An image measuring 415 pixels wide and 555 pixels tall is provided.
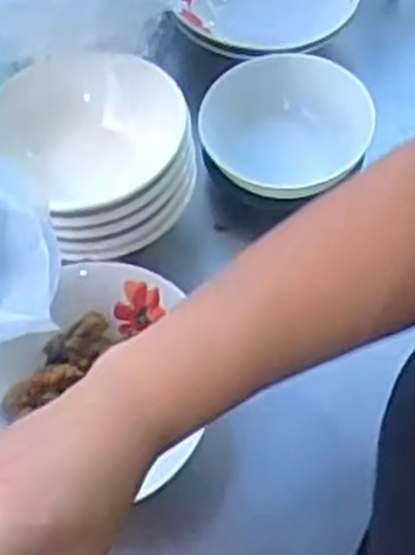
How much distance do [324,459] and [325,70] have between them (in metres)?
0.273

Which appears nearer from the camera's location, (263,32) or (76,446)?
(76,446)

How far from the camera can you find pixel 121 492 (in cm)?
34.6

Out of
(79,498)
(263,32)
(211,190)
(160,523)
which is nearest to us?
(79,498)

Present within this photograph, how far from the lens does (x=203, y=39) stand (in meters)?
0.620

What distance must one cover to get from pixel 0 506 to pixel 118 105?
0.299 m

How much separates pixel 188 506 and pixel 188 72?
319mm

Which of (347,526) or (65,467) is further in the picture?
(347,526)

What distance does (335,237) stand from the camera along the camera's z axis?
368 millimetres

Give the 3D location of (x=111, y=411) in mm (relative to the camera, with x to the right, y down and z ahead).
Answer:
(-38, 53, 350)

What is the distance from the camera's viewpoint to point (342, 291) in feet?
1.212

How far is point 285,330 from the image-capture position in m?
0.367

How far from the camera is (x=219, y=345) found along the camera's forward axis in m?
0.358

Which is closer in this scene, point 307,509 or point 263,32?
point 307,509

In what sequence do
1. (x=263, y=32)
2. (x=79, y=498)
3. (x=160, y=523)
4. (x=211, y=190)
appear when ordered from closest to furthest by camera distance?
(x=79, y=498)
(x=160, y=523)
(x=211, y=190)
(x=263, y=32)

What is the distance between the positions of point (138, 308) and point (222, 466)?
10.5 cm

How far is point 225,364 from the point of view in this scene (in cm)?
36.1

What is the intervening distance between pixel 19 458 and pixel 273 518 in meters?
0.203

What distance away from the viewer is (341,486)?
496mm

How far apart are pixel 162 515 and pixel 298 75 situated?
0.314 m

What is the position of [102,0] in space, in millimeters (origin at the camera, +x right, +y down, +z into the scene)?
(-60, -158, 475)

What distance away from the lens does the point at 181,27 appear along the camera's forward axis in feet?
2.082

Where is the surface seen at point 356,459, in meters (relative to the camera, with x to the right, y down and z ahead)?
(0.083, 0.101, 0.496)
